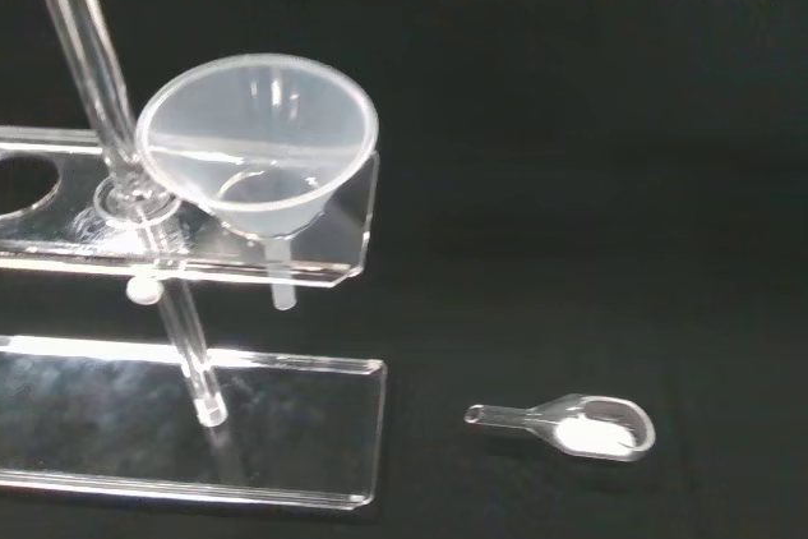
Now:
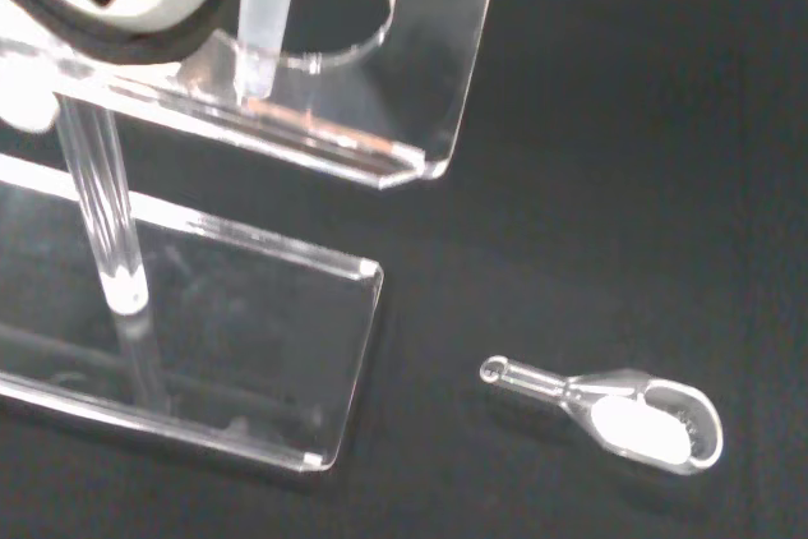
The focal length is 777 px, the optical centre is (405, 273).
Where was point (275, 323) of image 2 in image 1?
[315, 413]
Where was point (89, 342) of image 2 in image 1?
[192, 450]
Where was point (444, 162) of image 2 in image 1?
[360, 266]
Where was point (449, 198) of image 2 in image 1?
[425, 303]
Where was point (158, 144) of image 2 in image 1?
[216, 311]
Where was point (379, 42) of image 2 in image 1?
[321, 215]
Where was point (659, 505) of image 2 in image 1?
[615, 487]
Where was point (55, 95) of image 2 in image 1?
[158, 281]
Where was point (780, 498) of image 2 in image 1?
[710, 466]
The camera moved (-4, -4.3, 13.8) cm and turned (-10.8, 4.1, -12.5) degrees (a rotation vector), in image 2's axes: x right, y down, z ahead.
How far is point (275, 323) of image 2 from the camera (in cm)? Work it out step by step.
Match in image 1: (315, 413)
Lens distortion: small
Corrected for the turn = (315, 413) rotated by (10.8, -4.1, 12.5) degrees = (248, 238)
Shift in y = 238 - 323 = -85 px
Pixels from centre = 238 - 273 = -35 px
Depth = (focal length · move down - pixels from centre · move ahead) / shift = (777 · (-4.3) - (-35) · 13.8) / (-85) = (-3341.1 - (-483)) / (-85) = -2858.1 / (-85) = 33.6 cm
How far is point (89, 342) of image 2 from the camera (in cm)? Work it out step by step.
Match in image 1: (192, 450)
Lens distortion: small
Corrected for the turn = (192, 450) rotated by (10.8, -4.1, 12.5) degrees = (118, 248)
Shift in y = 248 - 342 = -94 px
Pixels from centre = 248 - 273 = -25 px
Depth = (focal length · move down - pixels from centre · move ahead) / shift = (777 · (-4.3) - (-25) · 13.8) / (-94) = (-3341.1 - (-345)) / (-94) = -2996.1 / (-94) = 31.9 cm
